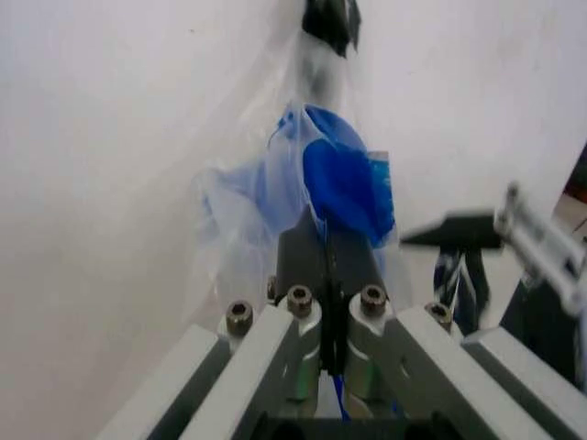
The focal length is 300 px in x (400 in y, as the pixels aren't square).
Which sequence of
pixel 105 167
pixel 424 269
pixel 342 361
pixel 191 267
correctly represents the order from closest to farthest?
pixel 342 361 < pixel 105 167 < pixel 191 267 < pixel 424 269

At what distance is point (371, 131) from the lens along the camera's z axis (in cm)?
37.1

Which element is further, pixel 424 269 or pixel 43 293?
pixel 424 269

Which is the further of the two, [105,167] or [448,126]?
[448,126]

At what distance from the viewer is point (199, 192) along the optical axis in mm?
334

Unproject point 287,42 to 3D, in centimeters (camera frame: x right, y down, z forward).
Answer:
(-0.4, -13.9, 30.4)

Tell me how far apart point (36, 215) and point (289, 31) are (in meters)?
0.29

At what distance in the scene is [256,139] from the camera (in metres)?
0.33

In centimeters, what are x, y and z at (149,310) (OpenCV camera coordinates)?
(-17.7, 8.2, 37.0)

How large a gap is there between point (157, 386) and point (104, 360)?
39.0 centimetres

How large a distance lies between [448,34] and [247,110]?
25.3 cm

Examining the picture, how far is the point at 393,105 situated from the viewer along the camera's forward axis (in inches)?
14.45

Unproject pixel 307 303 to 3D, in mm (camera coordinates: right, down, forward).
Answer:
(5, 18, 90)

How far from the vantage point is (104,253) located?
327 millimetres

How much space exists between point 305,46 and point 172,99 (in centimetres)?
14.2

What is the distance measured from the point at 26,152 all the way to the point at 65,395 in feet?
0.80

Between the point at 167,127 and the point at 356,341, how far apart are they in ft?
0.90

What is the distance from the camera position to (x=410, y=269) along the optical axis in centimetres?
48.6

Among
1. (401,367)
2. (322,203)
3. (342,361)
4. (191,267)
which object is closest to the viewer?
(401,367)

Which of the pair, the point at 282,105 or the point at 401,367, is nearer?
the point at 401,367

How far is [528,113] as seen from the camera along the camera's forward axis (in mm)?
439

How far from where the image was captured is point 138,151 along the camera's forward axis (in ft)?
0.98

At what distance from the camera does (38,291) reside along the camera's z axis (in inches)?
12.63
